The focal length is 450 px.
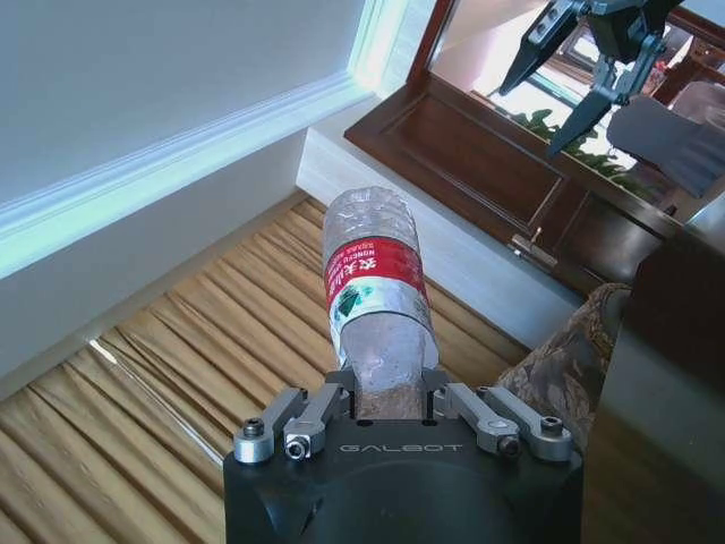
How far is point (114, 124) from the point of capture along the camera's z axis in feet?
5.710

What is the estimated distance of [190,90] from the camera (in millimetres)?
1953

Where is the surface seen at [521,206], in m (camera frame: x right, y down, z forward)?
(0.805, -0.364, 2.282)

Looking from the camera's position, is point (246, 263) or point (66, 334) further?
point (246, 263)

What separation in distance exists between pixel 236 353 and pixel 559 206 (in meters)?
1.893

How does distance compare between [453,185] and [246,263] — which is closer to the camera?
[453,185]

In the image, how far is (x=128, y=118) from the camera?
177.5 centimetres

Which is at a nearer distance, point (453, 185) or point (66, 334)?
point (66, 334)

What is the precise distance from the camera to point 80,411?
2.006 m

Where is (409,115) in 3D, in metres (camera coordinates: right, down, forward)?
(0.254, -0.918, 2.512)

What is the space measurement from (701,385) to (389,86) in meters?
2.931

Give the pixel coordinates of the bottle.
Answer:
(374, 283)

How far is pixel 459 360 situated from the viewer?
2.835 m

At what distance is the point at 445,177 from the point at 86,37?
160.1cm

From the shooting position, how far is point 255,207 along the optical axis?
2.616 metres

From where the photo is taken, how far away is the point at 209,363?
2.359 m

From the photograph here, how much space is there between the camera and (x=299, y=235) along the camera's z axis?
314.0cm

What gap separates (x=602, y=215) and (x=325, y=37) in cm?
183.5
